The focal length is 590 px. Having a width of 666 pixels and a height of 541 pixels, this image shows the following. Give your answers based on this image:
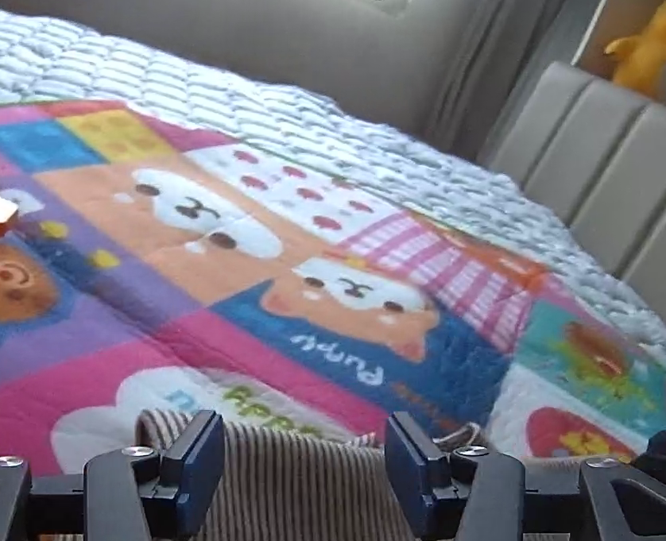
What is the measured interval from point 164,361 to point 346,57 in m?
1.874

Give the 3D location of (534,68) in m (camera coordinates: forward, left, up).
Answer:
(1.895, -0.703, 0.698)

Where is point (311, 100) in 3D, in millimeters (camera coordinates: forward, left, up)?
(1116, 39, 329)

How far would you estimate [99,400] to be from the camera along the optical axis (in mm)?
237

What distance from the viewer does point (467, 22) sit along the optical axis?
1.969m

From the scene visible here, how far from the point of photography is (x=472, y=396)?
1.299ft

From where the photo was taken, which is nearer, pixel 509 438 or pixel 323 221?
pixel 509 438

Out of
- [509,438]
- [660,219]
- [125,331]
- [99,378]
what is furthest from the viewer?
[660,219]

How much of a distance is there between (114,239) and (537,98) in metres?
1.184

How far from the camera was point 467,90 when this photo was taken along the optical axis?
6.621ft

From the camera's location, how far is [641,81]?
1205mm

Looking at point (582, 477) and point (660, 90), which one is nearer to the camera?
point (582, 477)

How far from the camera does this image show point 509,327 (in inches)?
21.84

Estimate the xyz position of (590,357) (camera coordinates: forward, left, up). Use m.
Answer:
(0.569, -0.266, -0.088)

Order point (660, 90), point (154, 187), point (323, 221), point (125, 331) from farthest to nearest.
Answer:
point (660, 90) → point (323, 221) → point (154, 187) → point (125, 331)

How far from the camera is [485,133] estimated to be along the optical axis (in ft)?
6.757

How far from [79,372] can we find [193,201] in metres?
0.260

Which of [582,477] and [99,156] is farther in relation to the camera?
[99,156]

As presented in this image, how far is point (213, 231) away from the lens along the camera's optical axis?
464 millimetres

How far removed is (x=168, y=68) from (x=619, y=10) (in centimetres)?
108.2

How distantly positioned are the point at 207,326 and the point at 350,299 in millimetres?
136

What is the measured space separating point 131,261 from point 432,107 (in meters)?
1.901

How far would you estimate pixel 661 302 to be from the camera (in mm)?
877
